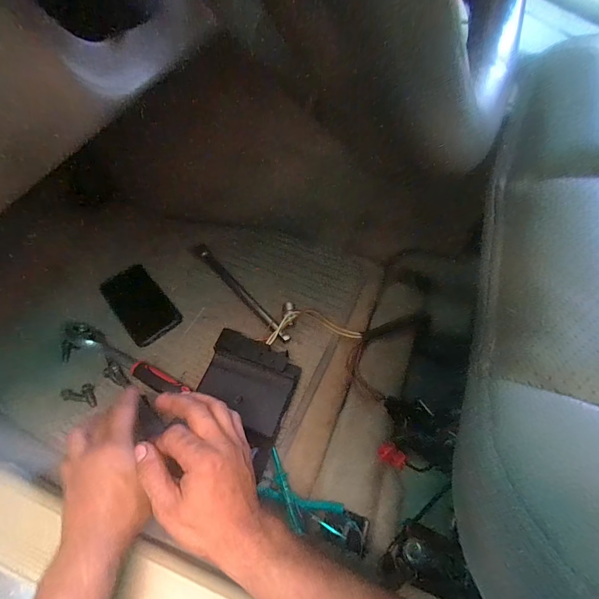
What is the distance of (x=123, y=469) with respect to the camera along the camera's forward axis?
1.069 feet

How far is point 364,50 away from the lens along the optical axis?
50.3 cm

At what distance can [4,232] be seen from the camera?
0.535 m

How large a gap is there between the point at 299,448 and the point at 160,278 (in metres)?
0.365

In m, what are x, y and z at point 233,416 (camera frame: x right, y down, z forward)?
(-0.069, 0.122, 0.371)

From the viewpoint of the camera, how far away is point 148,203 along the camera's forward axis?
60.8 centimetres

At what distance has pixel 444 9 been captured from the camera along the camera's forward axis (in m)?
0.436

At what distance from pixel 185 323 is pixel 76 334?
163mm

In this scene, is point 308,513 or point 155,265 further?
point 155,265

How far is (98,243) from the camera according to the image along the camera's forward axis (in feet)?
1.956

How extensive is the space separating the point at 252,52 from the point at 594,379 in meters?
0.594

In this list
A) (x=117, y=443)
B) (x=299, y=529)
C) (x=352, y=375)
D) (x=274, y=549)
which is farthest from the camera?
(x=352, y=375)

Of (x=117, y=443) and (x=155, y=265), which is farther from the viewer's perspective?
(x=155, y=265)

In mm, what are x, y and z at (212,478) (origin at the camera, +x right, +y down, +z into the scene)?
(-72, 148, 293)

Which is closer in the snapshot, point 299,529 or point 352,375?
point 299,529

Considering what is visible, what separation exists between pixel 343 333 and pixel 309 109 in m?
0.359

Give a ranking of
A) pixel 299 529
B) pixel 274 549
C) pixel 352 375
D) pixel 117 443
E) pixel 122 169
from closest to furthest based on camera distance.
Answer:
pixel 274 549 → pixel 117 443 → pixel 299 529 → pixel 352 375 → pixel 122 169

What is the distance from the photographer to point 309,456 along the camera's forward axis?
1.578 feet

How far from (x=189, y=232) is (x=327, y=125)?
0.296 m

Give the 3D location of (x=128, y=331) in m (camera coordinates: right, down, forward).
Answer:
(-0.275, 0.051, 0.568)

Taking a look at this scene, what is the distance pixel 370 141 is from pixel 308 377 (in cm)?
37.5

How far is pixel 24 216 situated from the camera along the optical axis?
544 mm

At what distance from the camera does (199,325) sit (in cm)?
57.7
